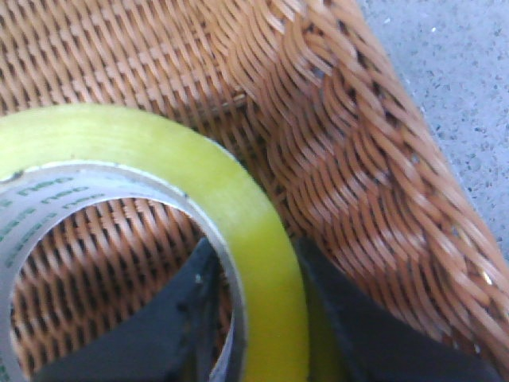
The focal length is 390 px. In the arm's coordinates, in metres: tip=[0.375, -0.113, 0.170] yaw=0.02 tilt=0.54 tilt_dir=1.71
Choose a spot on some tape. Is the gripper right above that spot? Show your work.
Tape: at (247, 216)
Where the gripper would land: (253, 286)
Offset right in the picture ~ -0.002 m
Offset up in the picture ~ 0.019 m
Picture right, in the arm's axes = (cos(yaw), sin(yaw)) = (cos(0.02), sin(0.02)) = (1.000, 0.020)
Picture up, in the arm's axes = (-sin(yaw), cos(yaw)) = (-0.020, 1.000)
Move = offset right * picture right + offset up * picture up = -0.002 * (1.000, 0.020) + 0.019 * (-0.020, 1.000) = (-0.002, 0.019) m
Goal = tip + move = (0.375, -0.113) + (-0.002, 0.019) = (0.373, -0.094) m
Distance to move = sqrt((-0.002)**2 + 0.019**2) = 0.019 m
Lined up (within 0.02 m)? 0.019 < 0.02, so yes
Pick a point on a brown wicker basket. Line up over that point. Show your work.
Brown wicker basket: at (358, 176)
Where the gripper would land: (253, 286)
Offset right in the picture ~ 0.033 m
Offset up in the picture ~ 0.035 m
Picture right, in the arm's axes = (cos(yaw), sin(yaw)) = (cos(0.02), sin(0.02)) = (1.000, 0.020)
Picture up, in the arm's axes = (-sin(yaw), cos(yaw)) = (-0.020, 1.000)
Move = offset right * picture right + offset up * picture up = 0.033 * (1.000, 0.020) + 0.035 * (-0.020, 1.000) = (0.032, 0.036) m
Goal = tip + move = (0.375, -0.113) + (0.032, 0.036) = (0.407, -0.077) m
Distance to move = sqrt(0.032**2 + 0.036**2) = 0.048 m
Lined up already (within 0.02 m)? 0.048 >= 0.02, so no
